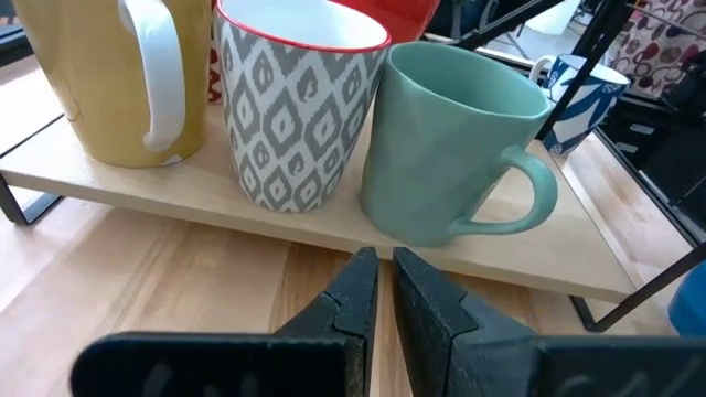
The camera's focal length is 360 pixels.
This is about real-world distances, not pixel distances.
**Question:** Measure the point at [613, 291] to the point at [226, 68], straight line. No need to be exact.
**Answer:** Around 27 cm.

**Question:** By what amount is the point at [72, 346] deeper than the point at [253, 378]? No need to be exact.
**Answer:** 14 cm.

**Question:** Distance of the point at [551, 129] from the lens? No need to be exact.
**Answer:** Depth: 44 cm.

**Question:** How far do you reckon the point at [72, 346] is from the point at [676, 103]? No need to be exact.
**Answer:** 97 cm or so.

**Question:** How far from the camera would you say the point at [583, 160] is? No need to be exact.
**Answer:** I'd estimate 48 cm.

